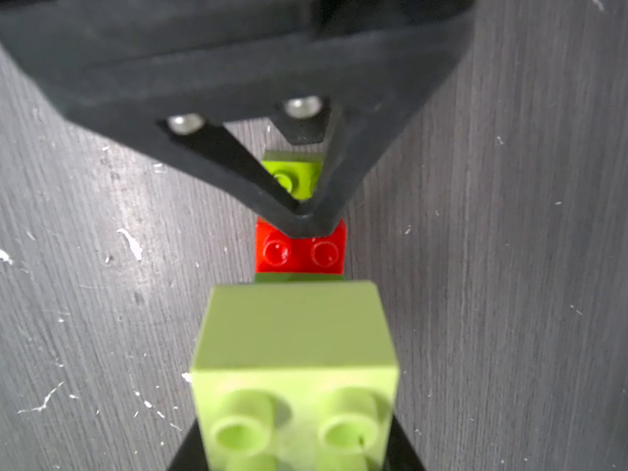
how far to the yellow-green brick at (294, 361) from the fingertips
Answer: 44 mm
